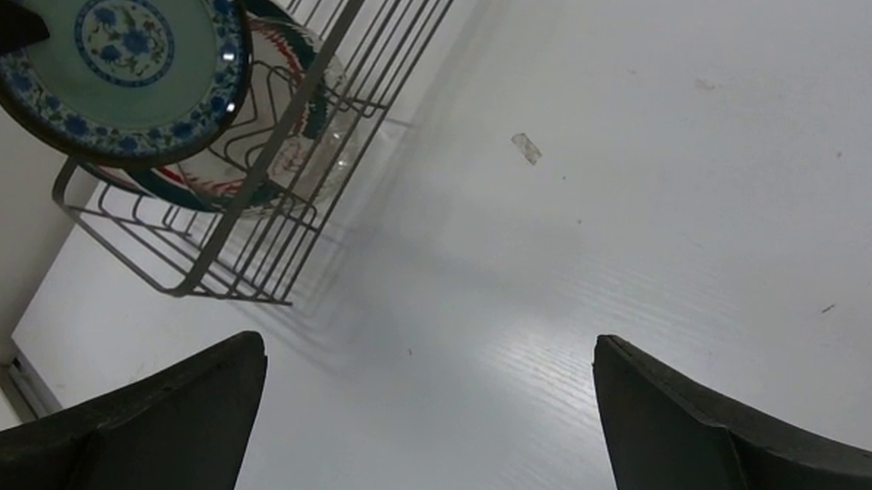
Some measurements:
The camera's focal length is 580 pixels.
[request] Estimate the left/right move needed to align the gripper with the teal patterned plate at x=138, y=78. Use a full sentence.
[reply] Measured sideways from the fingers, the position of the teal patterned plate at x=138, y=78 is 19.0 centimeters left.
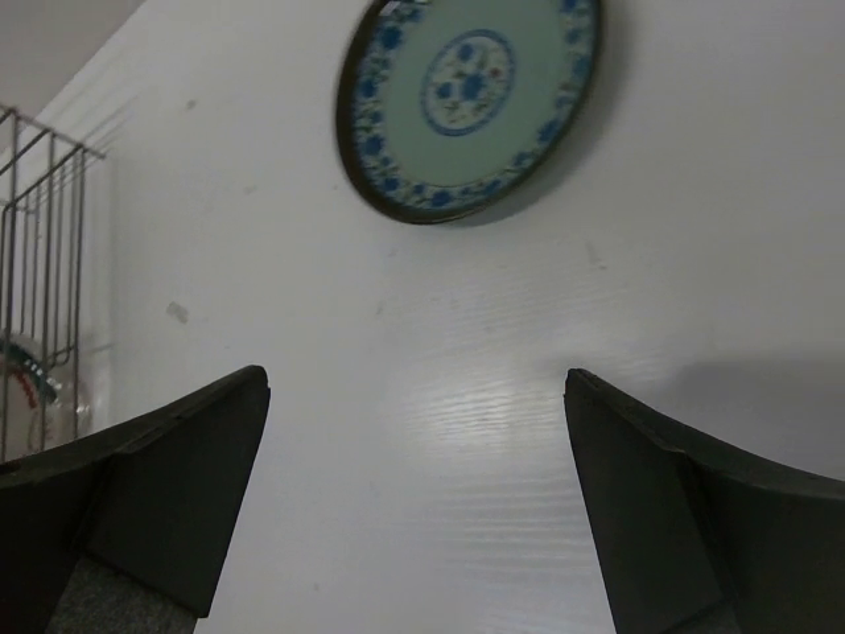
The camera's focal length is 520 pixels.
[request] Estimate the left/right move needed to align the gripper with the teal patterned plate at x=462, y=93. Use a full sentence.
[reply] Measured sideways from the fingers, the position of the teal patterned plate at x=462, y=93 is 1.9 centimeters right.
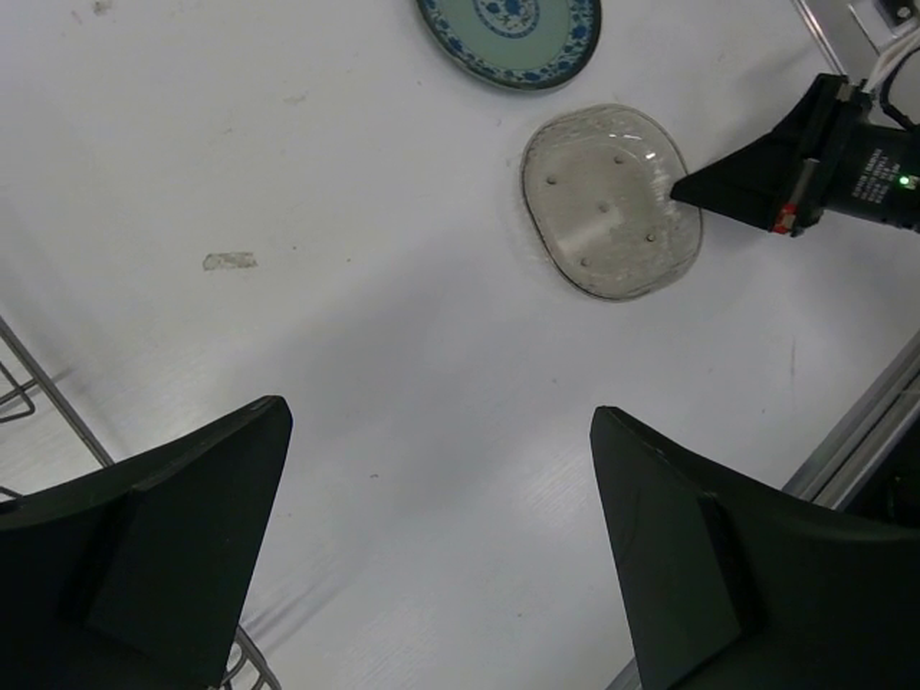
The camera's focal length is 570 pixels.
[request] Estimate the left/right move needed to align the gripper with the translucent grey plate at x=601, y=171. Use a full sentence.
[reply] Measured sideways from the fingers, the position of the translucent grey plate at x=601, y=171 is 11.2 centimeters right.
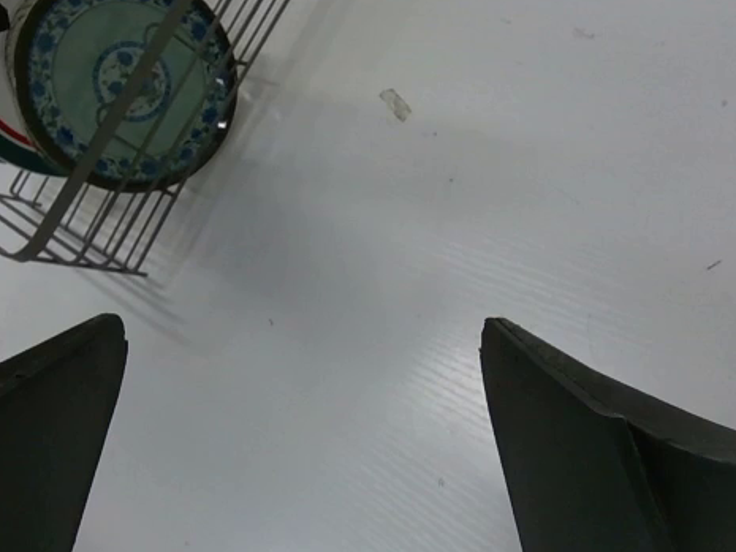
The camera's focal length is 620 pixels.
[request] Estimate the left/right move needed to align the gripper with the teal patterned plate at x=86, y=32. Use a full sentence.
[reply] Measured sideways from the fingers, the position of the teal patterned plate at x=86, y=32 is 15.2 centimeters left.
